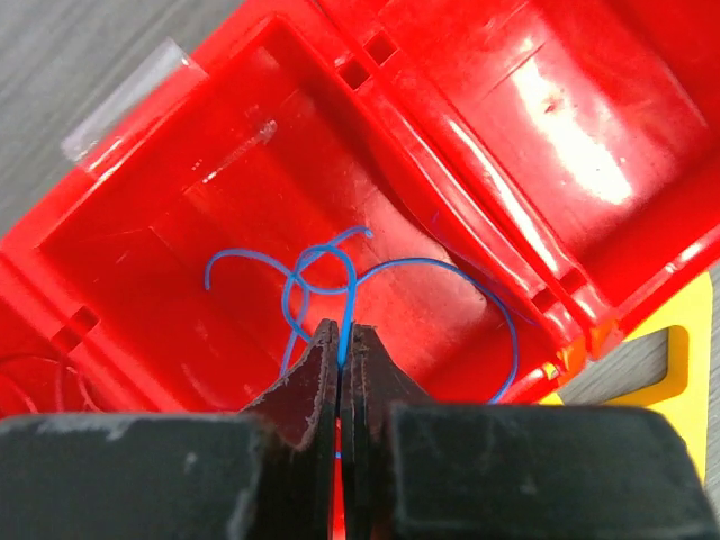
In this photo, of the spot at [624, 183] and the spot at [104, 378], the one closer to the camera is the spot at [104, 378].
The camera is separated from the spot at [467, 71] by 21.0 centimeters.
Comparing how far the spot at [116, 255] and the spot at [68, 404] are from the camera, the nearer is the spot at [116, 255].
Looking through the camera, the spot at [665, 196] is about 21.6 centimeters away.
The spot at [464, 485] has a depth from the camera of 3.1 centimeters.
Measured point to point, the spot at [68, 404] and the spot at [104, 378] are 10.8 centimeters apart.
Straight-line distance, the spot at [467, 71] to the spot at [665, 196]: 10.4 centimeters.
